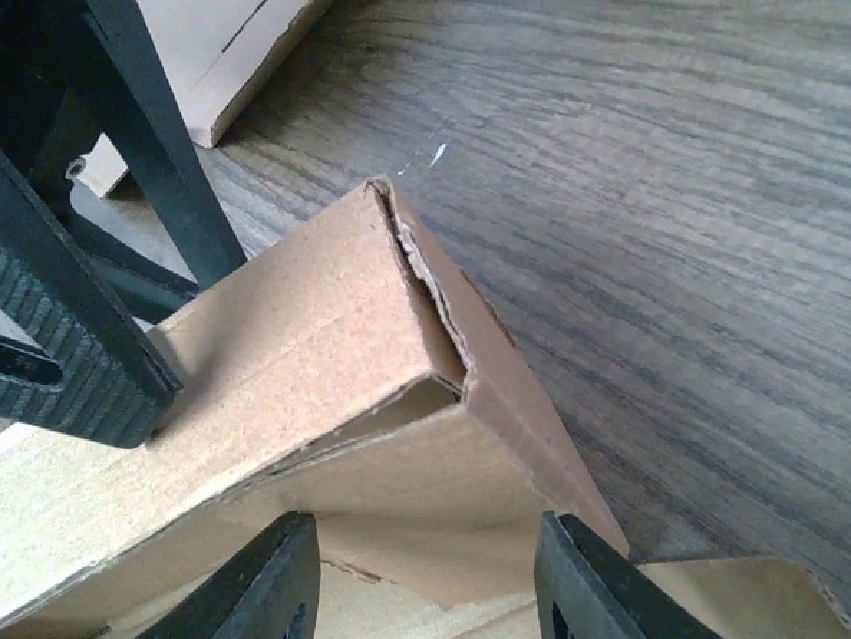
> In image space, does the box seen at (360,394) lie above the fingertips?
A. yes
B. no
A
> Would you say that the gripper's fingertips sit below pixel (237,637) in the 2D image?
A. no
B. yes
A
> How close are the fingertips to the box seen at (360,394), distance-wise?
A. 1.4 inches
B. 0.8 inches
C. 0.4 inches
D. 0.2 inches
A
